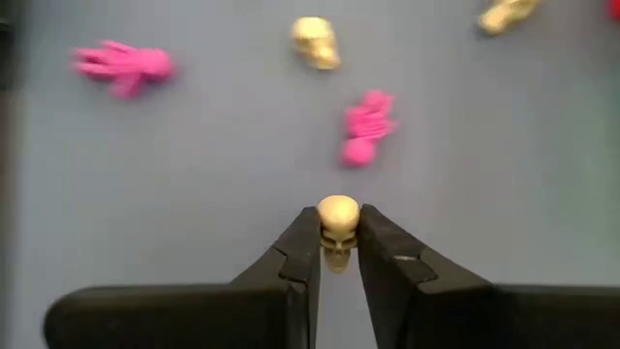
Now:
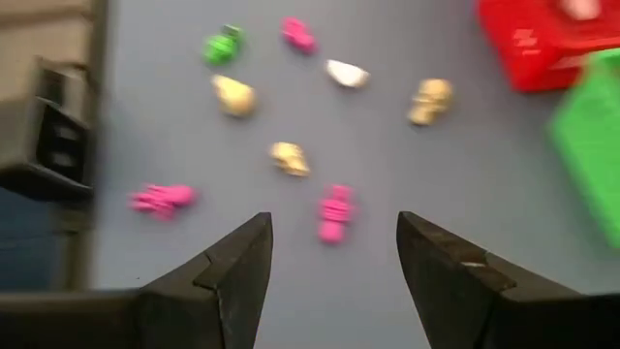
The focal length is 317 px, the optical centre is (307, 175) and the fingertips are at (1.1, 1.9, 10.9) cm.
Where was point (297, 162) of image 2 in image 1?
[327, 49]
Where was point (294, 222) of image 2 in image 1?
[309, 134]
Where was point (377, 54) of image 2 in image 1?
out of view
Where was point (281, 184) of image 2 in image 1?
[298, 77]
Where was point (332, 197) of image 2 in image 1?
[363, 106]
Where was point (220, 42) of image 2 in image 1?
out of view
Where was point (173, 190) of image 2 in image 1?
[145, 55]
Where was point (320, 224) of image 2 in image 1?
[343, 141]
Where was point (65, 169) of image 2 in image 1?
out of view
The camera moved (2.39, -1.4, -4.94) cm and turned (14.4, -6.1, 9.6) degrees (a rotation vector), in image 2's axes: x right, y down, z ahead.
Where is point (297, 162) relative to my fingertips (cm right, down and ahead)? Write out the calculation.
Same point in image 1: (327, 49)
Lens distortion: small
Without the rotation = (327, 49) rotated by (-14.4, 6.1, -9.6) degrees = (345, 129)
Disparity in x = 345 − 297 = 48 px
Pixels from centre = 345 − 307 = 38 px
Depth = (focal length × move right − pixels from centre × move ahead) ÷ disparity = (317 × 2.39 − 38 × (-4.94)) ÷ 48 = (757.63 − (-187.72)) ÷ 48 = 945.35 ÷ 48 = 19.7 cm
Right of the camera = (x − centre x) × depth ÷ focal length = (297 − 307) × 19.7 ÷ 317 = -0.6 cm
Down from the camera = (y − centre y) × depth ÷ focal length = (162 − 175) × 19.7 ÷ 317 = -0.8 cm
From the fingertips = (right, down, depth) − fingertips = (-0.6, -0.8, 19.7) − (1.1, 1.9, 10.9) = (-1.7, -2.7, 8.8) cm
Between the fingers? no
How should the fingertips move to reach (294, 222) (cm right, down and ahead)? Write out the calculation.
Same point in image 1: (309, 134)
Lens distortion: small
Without the rotation = (309, 134) rotated by (-14.4, 6.1, -9.6) degrees = (343, 211)
Disparity in x = 343 − 294 = 49 px
Pixels from centre = 343 − 307 = 36 px
Depth = (focal length × move right − pixels from centre × move ahead) ÷ disparity = (317 × 2.39 − 36 × (-4.94)) ÷ 49 = (757.63 − (-177.84)) ÷ 49 = 935.47 ÷ 49 = 19.1 cm
Right of the camera = (x − centre x) × depth ÷ focal length = (294 − 307) × 19.1 ÷ 317 = -0.8 cm
Down from the camera = (y − centre y) × depth ÷ focal length = (222 − 175) × 19.1 ÷ 317 = 2.8 cm
From the fingertips = (right, down, depth) − fingertips = (-0.8, 2.8, 19.1) − (1.1, 1.9, 10.9) = (-1.9, 0.9, 8.2) cm
Between the fingers? no
